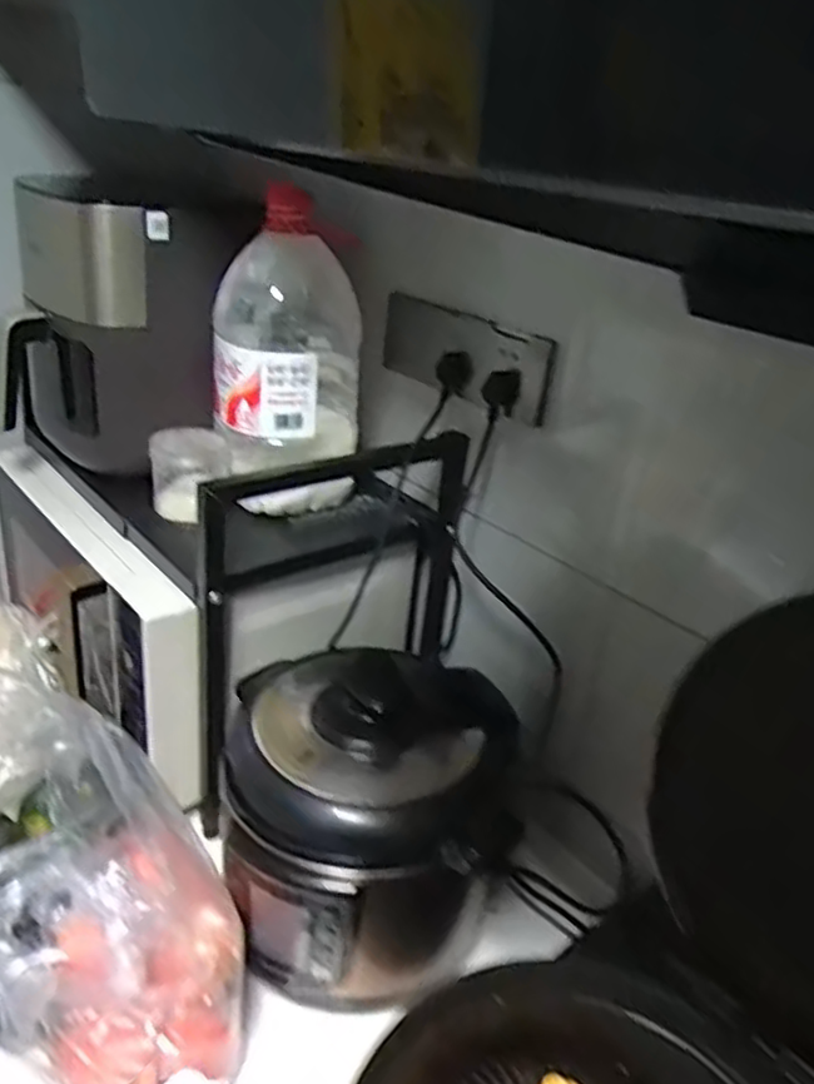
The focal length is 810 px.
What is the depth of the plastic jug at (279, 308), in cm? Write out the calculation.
Edge pixels: (286, 182), (286, 465)
Actual span ~ 31.3 cm
Span in pixels = 465 - 182 = 283 px
Depth = focal length * actual span / span in pixels = 810 * 31.3 / 283 = 89.6 cm
